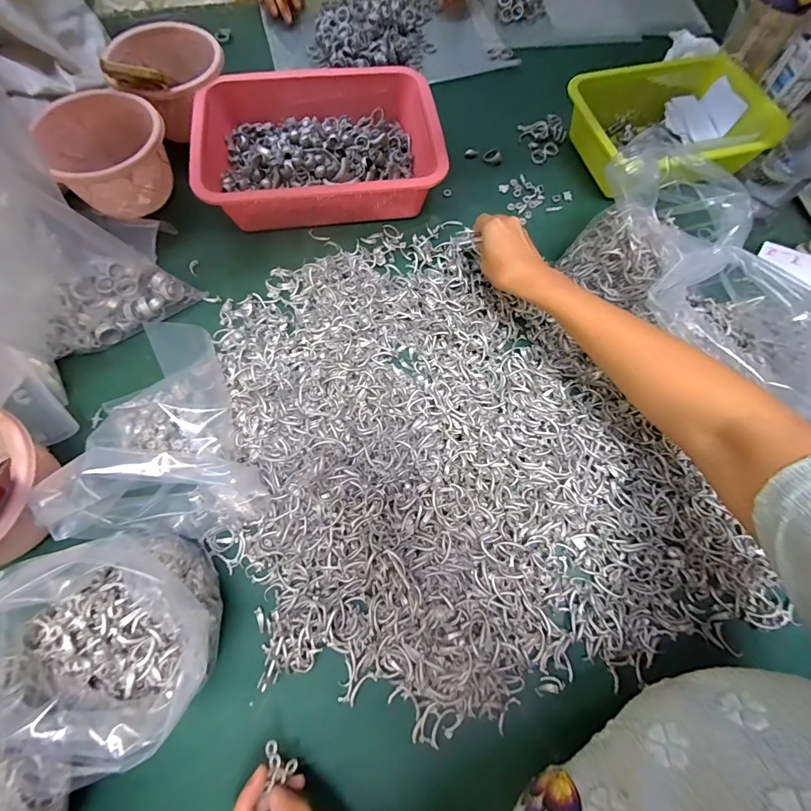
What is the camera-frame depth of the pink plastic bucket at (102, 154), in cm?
48.9
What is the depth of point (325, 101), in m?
0.487
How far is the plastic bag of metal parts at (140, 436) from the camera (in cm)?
34.7
